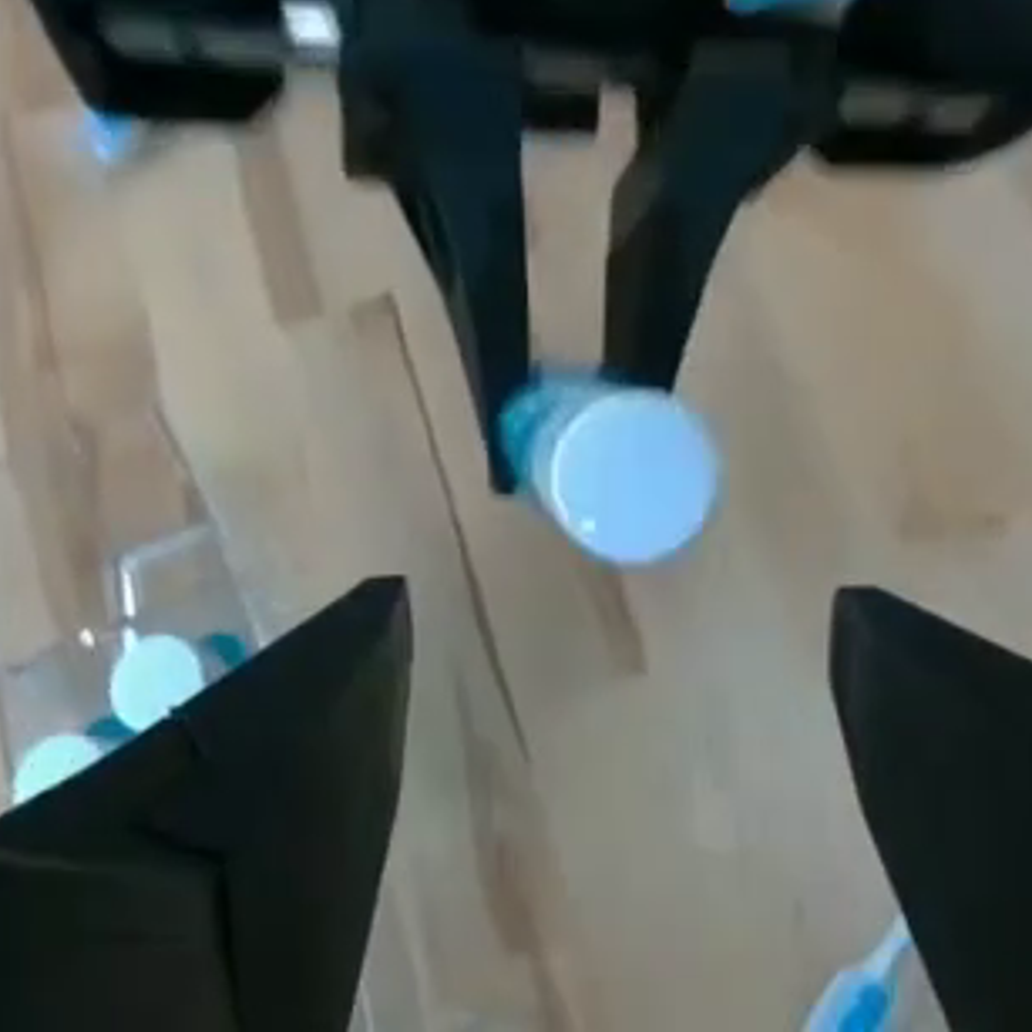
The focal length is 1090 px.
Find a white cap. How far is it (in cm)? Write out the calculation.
Pixel: (623, 475)
Edges: (570, 414), (691, 535)
Span in the image = √((691 - 570)² + (535 - 414)²) = 171 px
Physical span ≈ 2.4 cm
Distance = focal length · physical span / span in the image = 1090 · 2.4 / 171 = 15.3 cm
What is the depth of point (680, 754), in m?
0.32
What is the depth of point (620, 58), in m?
0.21
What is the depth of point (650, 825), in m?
0.31
